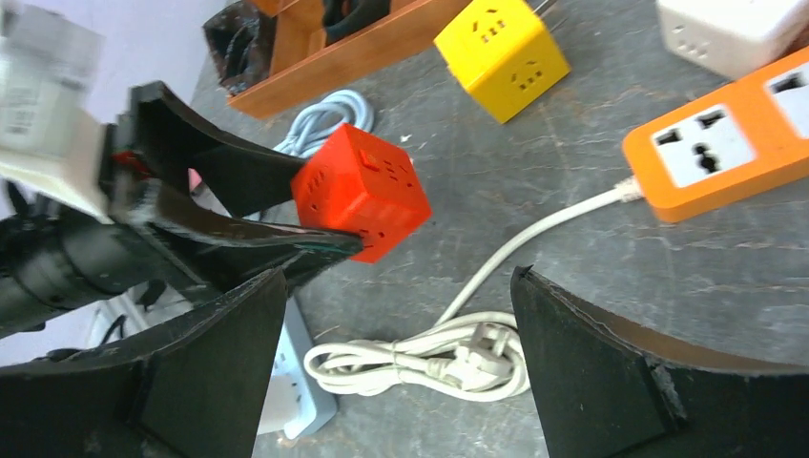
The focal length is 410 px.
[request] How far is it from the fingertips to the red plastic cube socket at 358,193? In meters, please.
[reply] 0.088
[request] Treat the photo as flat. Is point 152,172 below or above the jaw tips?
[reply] Above.
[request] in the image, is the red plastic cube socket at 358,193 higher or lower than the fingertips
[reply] Higher.
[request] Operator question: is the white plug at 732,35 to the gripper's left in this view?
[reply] No.
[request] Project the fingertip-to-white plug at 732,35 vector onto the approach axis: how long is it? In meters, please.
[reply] 0.107
